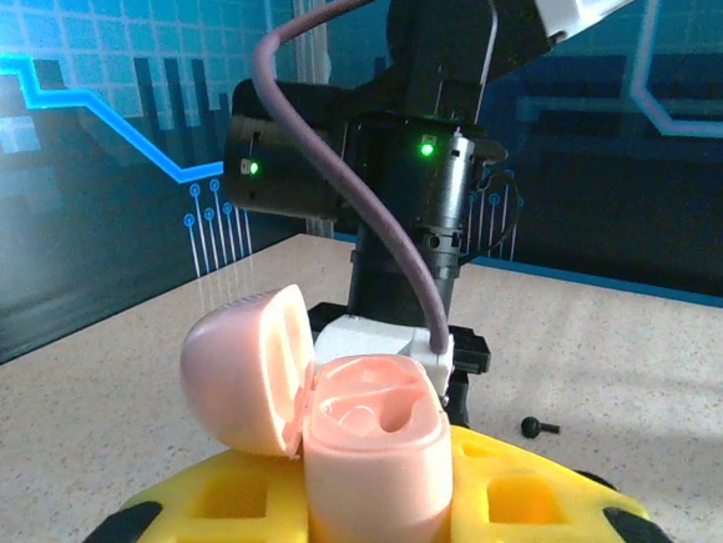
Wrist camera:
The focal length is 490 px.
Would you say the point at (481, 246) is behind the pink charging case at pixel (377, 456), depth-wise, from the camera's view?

Yes.

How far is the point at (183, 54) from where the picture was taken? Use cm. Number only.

63.7

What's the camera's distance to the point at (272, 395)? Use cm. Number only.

6.4

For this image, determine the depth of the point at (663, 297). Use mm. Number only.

645

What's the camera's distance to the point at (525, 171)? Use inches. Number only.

28.2

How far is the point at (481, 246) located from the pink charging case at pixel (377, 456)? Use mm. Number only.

764

